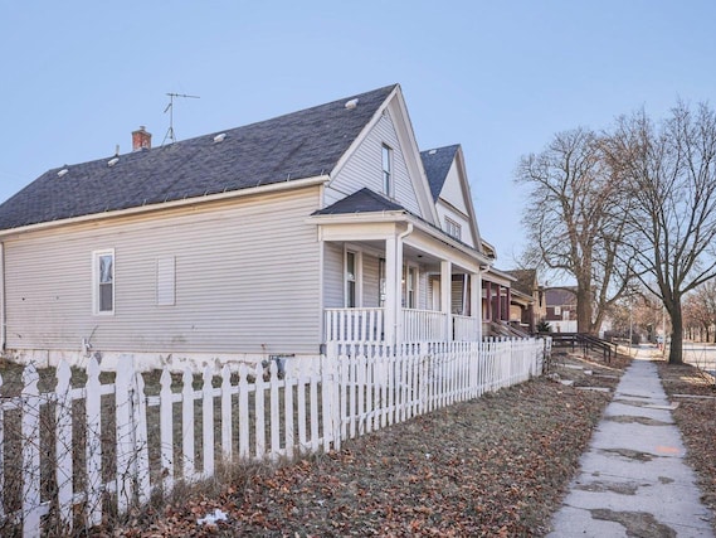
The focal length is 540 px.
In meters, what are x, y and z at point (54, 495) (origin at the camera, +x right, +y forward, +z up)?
(-1.92, 3.46, -1.44)

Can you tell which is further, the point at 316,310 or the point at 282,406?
the point at 316,310

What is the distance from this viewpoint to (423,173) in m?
17.2

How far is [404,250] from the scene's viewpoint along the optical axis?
14157mm

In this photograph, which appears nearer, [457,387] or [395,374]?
[395,374]

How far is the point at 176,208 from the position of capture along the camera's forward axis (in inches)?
539

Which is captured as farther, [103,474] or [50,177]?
[50,177]

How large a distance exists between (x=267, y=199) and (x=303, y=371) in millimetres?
7249

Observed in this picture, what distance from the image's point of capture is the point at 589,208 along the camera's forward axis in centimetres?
3301

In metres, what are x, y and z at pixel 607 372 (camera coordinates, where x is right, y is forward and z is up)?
(9.55, 20.77, -3.95)

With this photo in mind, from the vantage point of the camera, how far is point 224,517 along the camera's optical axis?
3.92m

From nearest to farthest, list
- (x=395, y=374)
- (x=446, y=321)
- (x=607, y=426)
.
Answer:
(x=395, y=374)
(x=607, y=426)
(x=446, y=321)

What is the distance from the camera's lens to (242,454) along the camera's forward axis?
15.6 ft

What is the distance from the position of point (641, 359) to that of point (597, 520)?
103ft

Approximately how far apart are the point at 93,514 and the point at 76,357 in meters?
13.1

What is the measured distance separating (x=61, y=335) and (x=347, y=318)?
9227mm

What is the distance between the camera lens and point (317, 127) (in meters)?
14.2

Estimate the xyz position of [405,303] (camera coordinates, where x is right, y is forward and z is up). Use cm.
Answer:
(147, 1666, -104)

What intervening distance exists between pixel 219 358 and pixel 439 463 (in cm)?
808

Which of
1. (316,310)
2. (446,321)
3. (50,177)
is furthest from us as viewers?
(50,177)

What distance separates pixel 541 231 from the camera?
35554mm

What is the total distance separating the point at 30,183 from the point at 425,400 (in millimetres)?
18319

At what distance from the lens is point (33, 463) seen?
3.32 metres
